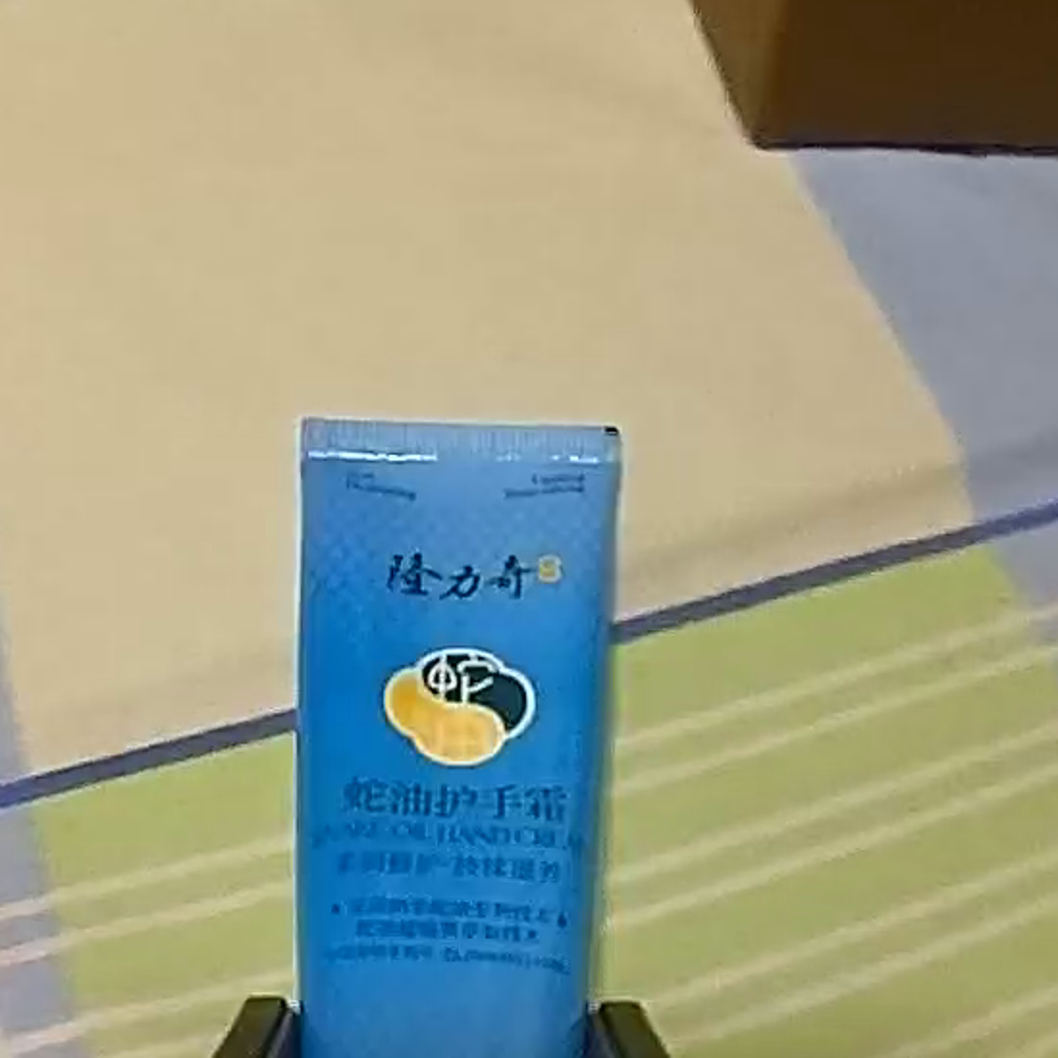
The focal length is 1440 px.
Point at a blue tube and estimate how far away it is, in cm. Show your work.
Location: (461, 550)
Endpoints: (298, 839), (598, 847)
Span in the image = √((598 − 298)² + (847 − 839)²) = 300 px
Actual span ≈ 2.7 cm
Depth = focal length × actual span ÷ span in the image = 1440 × 2.7 ÷ 300 = 13.0 cm
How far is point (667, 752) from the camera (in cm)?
18.9
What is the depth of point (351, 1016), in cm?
13.1
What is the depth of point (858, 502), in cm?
20.8
